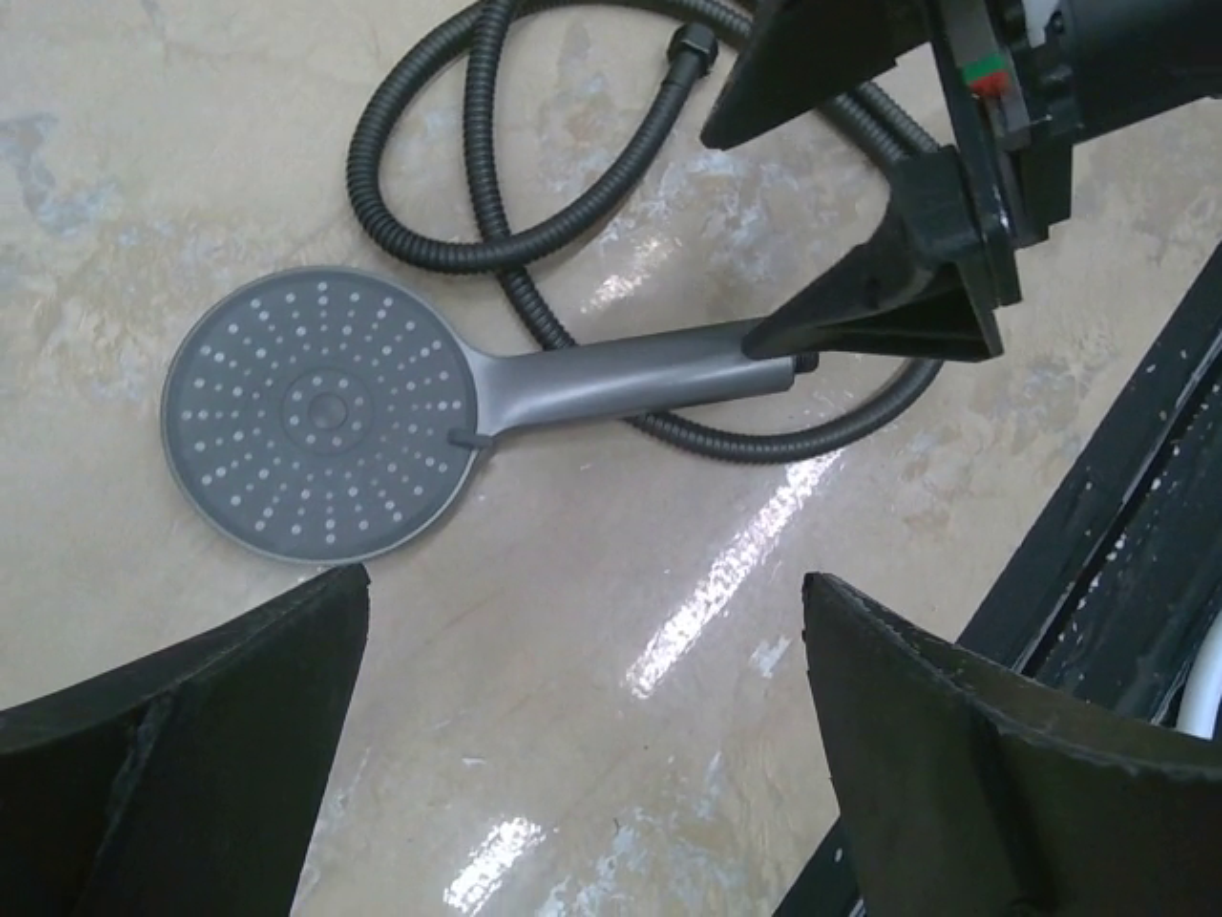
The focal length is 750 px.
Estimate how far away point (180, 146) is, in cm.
31.5
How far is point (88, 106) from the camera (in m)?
0.310
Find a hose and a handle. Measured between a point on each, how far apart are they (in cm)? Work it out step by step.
Hose: at (863, 115), depth ≈ 37.3 cm
Handle: at (690, 367), depth ≈ 30.2 cm
Gap across the image ≈ 16.7 cm
Depth gap = 37.3 - 30.2 = 7.1 cm
Total distance = sqrt(gap across the image^2 + depth gap^2) = sqrt(16.7^2 + 7.1^2) = 18.1 cm
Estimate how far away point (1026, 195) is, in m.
0.181
